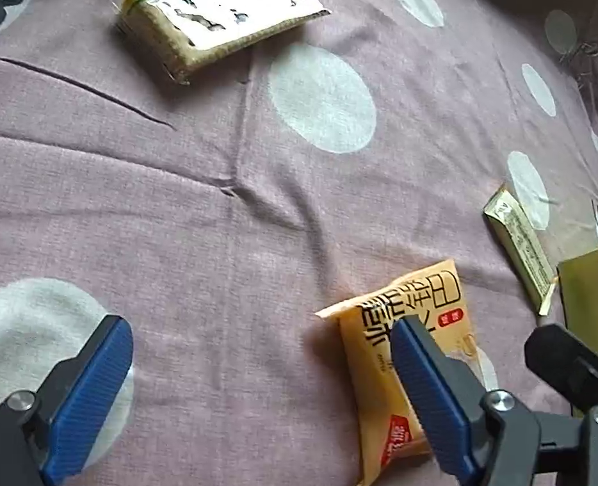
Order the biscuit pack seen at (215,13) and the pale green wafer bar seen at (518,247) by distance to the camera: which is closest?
the biscuit pack
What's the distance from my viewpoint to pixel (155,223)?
approximately 142mm
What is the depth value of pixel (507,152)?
approximately 283mm
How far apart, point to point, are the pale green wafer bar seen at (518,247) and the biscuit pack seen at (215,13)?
approximately 233mm
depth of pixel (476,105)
approximately 279mm
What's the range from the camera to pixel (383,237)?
approximately 193mm
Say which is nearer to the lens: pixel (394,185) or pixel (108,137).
pixel (108,137)
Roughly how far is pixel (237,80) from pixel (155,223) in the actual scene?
approximately 83mm
